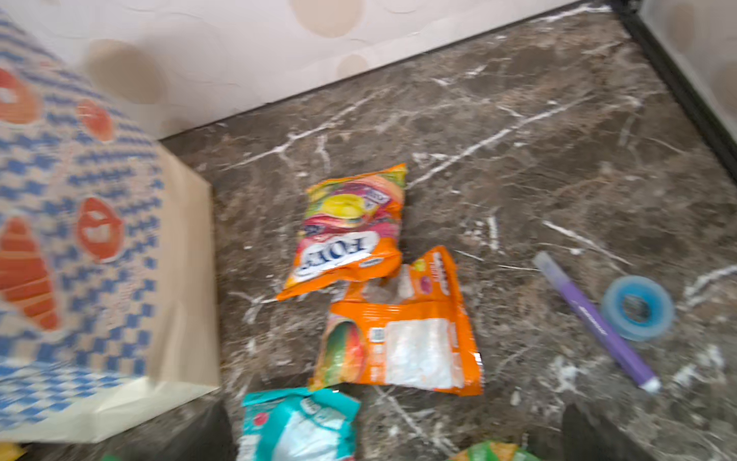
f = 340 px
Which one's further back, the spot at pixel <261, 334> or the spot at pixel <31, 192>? The spot at pixel <261, 334> is deeper.
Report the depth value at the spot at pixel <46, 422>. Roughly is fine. Approximately 314 mm.
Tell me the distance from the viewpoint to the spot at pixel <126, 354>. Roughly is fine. About 301 mm from the camera.
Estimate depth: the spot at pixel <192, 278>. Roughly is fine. It's 396 mm away.
